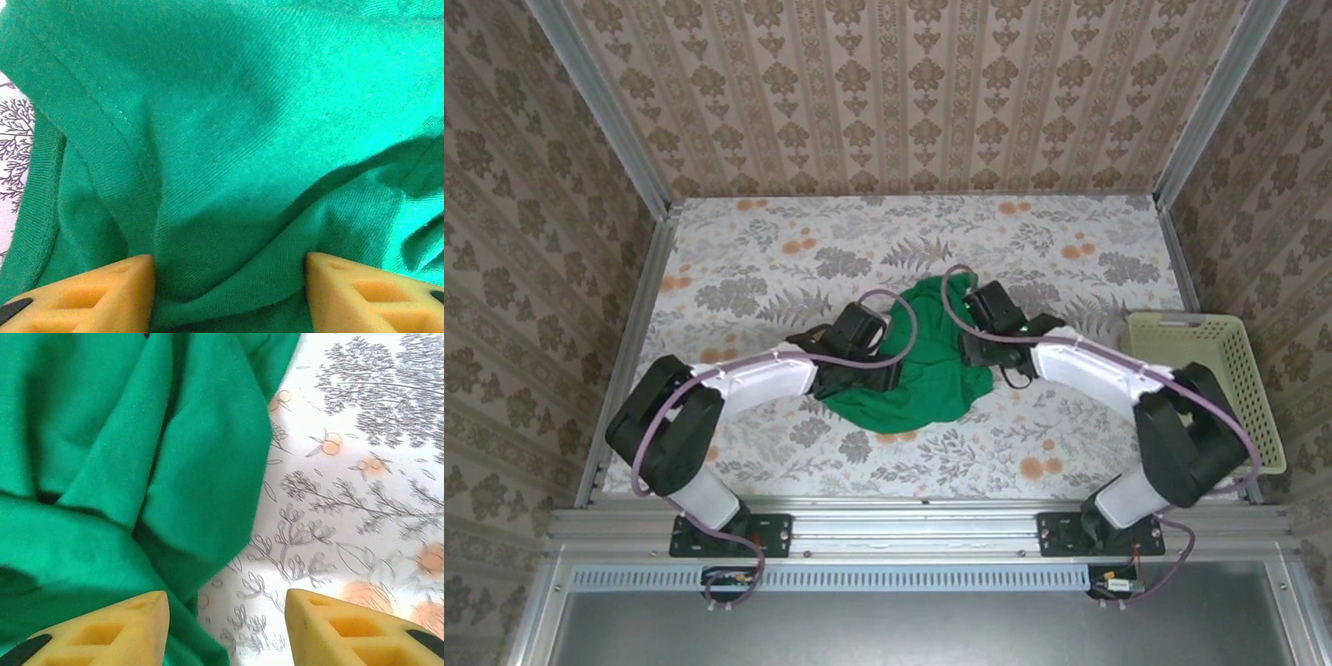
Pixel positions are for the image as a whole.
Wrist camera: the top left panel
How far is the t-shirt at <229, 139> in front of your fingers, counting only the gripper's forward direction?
0.008 m
